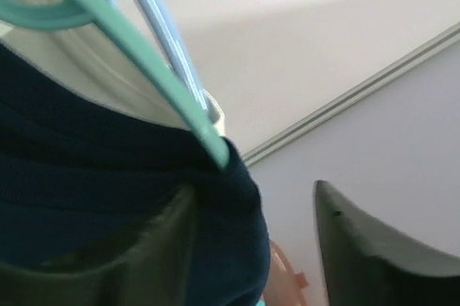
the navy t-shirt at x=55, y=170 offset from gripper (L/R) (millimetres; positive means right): -72
